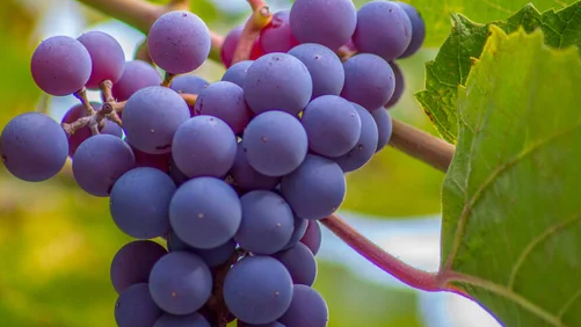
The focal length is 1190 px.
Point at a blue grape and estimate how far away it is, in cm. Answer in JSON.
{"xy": [205, 212], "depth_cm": 26.2}
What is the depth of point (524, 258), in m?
0.276
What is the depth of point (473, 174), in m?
0.291
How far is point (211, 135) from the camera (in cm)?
26.8
